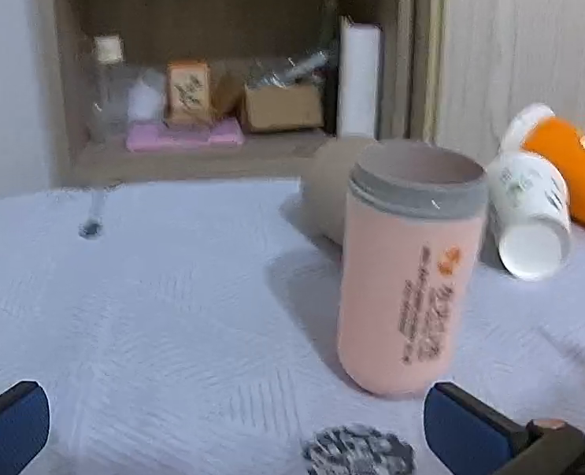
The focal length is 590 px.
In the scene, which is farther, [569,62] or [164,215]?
[569,62]

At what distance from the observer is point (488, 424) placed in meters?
0.111

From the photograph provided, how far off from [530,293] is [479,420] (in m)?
0.287

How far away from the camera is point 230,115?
3.104 feet

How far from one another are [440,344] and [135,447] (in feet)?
0.483

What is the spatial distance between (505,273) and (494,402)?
13.9cm

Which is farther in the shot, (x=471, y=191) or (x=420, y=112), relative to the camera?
(x=420, y=112)

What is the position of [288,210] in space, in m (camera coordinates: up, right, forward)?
(0.022, -0.003, 0.477)

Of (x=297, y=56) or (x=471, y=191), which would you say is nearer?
(x=471, y=191)

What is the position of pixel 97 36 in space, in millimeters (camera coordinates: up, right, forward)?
(350, -330, 932)

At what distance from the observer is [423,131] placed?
2.595ft

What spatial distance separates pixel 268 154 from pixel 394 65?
8.80 inches

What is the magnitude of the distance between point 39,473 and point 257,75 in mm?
891

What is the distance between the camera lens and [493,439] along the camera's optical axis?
0.107 metres

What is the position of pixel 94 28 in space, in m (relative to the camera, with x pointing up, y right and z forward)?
(0.360, -0.331, 0.918)

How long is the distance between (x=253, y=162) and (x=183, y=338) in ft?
1.731

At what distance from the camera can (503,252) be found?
15.26 inches

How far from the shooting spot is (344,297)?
10.89 inches

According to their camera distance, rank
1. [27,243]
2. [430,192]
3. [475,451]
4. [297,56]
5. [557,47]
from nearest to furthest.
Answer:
[475,451] < [430,192] < [27,243] < [557,47] < [297,56]

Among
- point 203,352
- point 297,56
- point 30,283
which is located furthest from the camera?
point 297,56

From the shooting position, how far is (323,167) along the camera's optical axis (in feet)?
1.318

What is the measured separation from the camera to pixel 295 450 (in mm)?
253

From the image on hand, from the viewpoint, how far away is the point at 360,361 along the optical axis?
0.279 m
